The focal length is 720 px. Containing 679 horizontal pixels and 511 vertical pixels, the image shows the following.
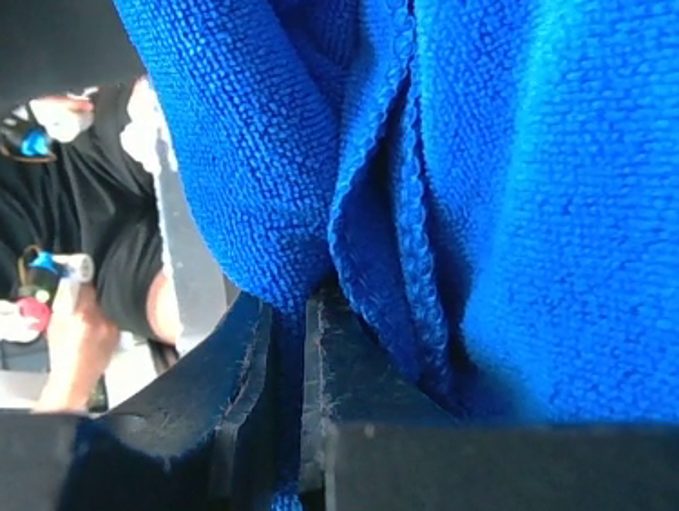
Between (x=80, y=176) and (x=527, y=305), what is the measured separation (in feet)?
3.598

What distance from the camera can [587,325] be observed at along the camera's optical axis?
89mm

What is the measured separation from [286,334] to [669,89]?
77 mm

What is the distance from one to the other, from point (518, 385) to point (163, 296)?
96.1 cm

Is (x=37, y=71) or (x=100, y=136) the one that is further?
(x=100, y=136)

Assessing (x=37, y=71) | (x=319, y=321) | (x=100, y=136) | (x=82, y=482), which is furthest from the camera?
(x=100, y=136)

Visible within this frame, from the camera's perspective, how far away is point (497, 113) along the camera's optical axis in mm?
97

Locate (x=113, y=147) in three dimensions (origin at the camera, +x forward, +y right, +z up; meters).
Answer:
(1.053, -0.338, 0.161)

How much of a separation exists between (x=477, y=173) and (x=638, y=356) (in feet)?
0.113

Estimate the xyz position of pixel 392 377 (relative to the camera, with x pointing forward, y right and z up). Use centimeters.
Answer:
(9.1, 0.7, -1.5)

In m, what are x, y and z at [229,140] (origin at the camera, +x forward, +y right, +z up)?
(0.117, -0.018, 0.019)

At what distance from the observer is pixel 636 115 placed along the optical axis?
7.6 cm

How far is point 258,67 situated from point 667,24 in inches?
2.47

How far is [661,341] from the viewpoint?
8.1 cm

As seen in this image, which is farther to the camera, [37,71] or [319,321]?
[37,71]

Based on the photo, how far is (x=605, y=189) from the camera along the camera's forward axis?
3.22 inches

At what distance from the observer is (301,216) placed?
0.121m

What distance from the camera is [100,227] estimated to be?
1102 millimetres

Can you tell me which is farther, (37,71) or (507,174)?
(37,71)

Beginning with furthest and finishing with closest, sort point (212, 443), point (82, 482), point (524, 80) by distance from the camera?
point (524, 80) → point (212, 443) → point (82, 482)

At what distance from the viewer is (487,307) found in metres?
0.107

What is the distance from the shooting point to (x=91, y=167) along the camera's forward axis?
3.624 feet
